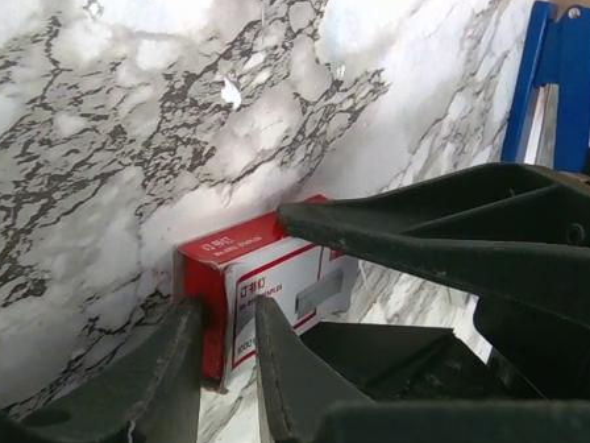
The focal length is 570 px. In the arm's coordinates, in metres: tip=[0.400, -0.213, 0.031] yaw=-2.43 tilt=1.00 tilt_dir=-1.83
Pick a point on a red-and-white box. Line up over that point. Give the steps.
Red-and-white box: at (241, 263)
Going straight down, the gripper lands at: (229, 308)
Error right in the picture ≈ 0.003 m
Error up in the picture ≈ 0.013 m
Picture right, in the arm's axes = (cos(yaw), sin(yaw)) = (cos(-2.43), sin(-2.43)) = (-0.757, -0.653)
Picture up, in the arm's axes = (-sin(yaw), cos(yaw)) = (0.653, -0.757)
Move = error right × picture right + error up × picture up = 0.003 × (-0.757, -0.653) + 0.013 × (0.653, -0.757) = (0.006, -0.012) m
Goal = tip + move = (0.400, -0.213) + (0.006, -0.012) = (0.406, -0.225) m
Distance to move = √(0.006² + (-0.012)²) = 0.013 m
Lined up before moving (within 0.02 m)? 0.013 < 0.02, so yes
